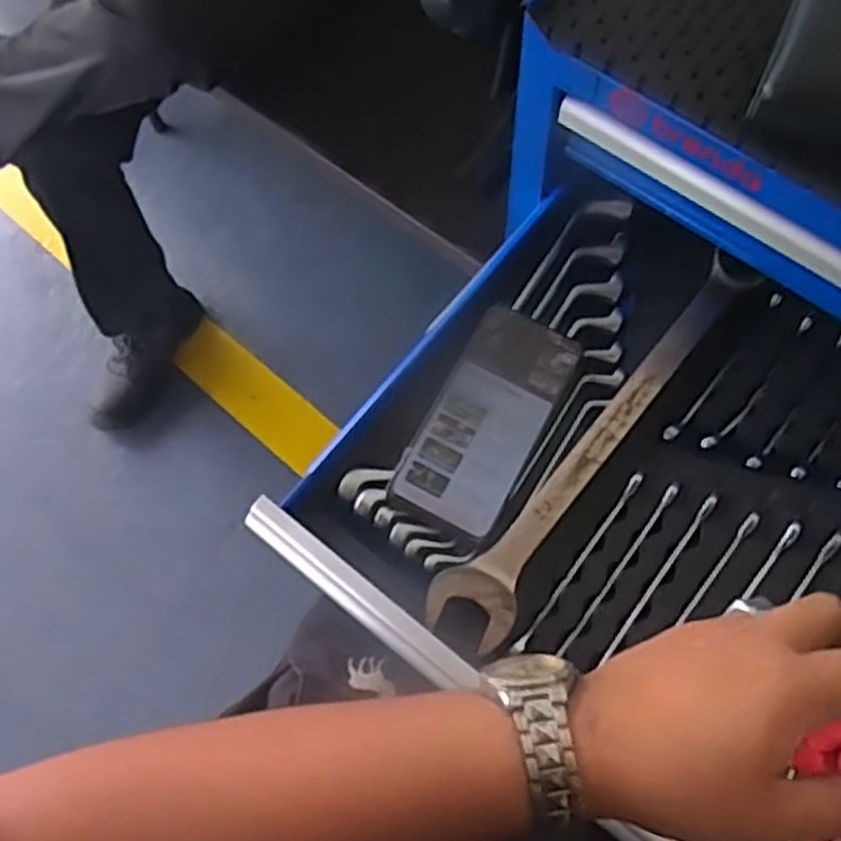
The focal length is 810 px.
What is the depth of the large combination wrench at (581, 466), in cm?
55.1
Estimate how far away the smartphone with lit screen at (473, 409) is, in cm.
55.8
